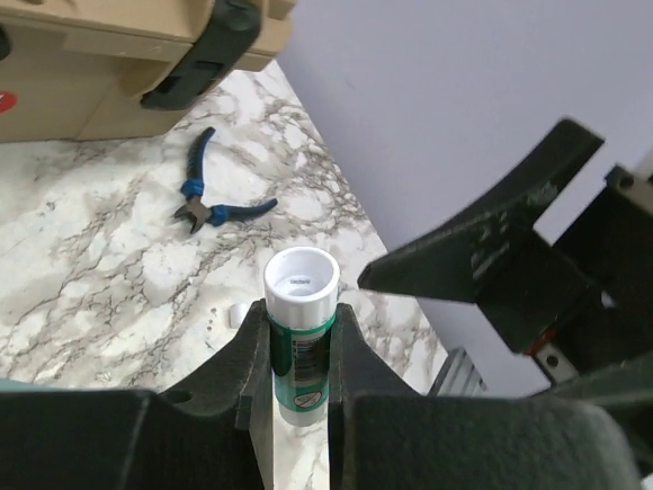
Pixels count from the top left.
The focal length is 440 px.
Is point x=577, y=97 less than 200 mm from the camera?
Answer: No
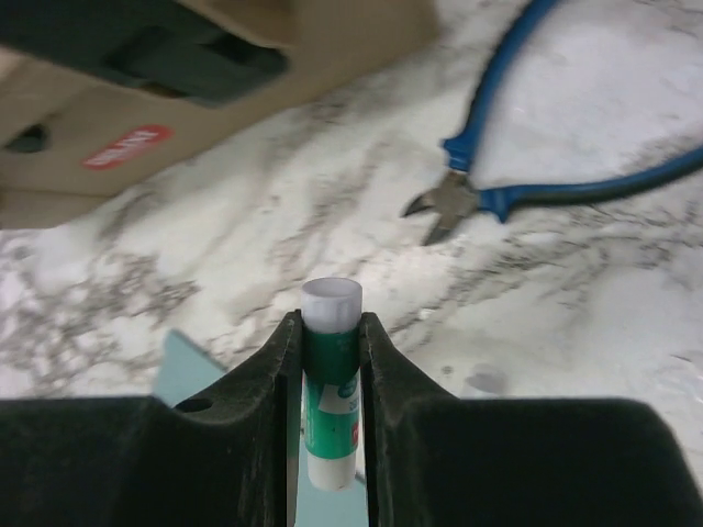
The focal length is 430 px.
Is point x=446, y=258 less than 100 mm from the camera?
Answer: No
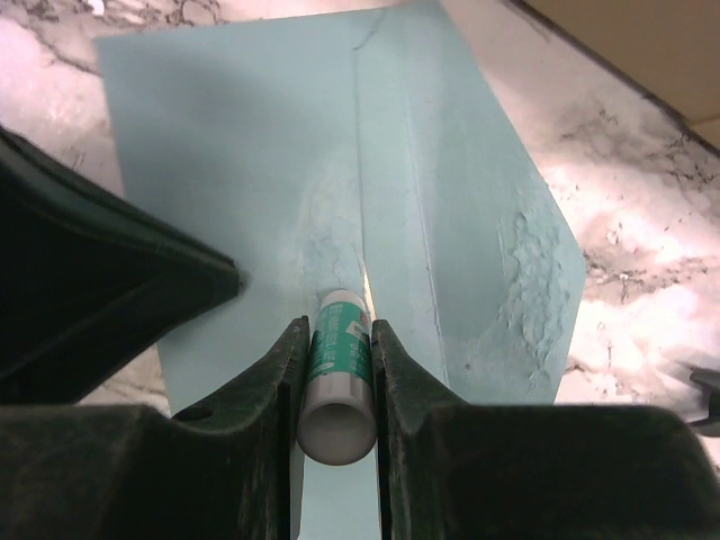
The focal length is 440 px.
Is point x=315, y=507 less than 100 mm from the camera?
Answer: No
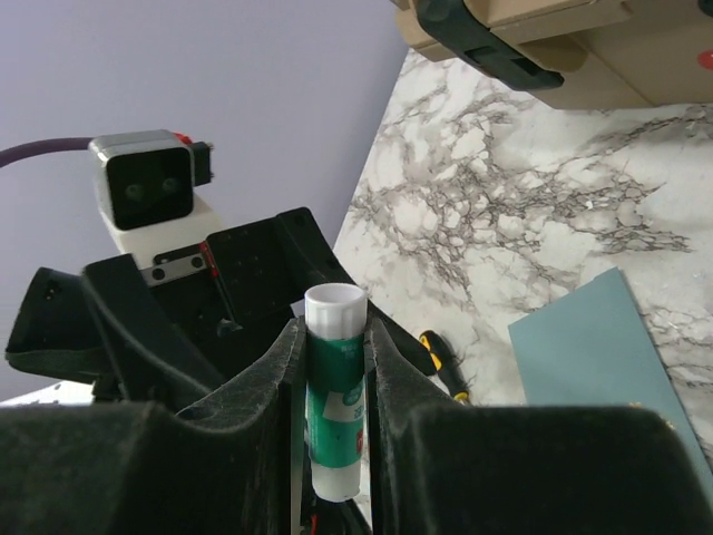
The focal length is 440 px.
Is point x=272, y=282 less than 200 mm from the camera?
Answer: No
